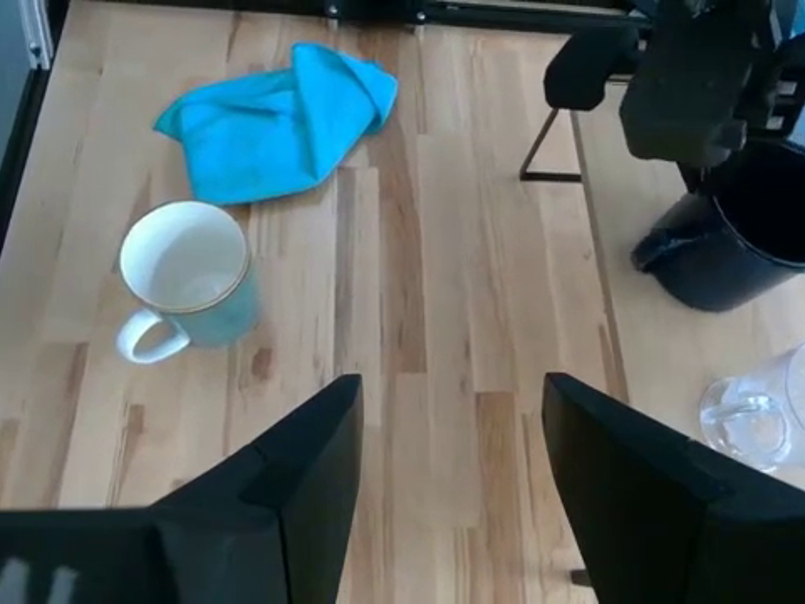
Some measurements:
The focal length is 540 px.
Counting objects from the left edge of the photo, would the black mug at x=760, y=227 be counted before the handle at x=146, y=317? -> no
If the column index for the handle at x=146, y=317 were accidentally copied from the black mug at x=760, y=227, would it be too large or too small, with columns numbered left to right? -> too large
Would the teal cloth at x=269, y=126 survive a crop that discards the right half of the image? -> yes
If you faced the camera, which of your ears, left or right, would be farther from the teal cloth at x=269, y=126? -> left
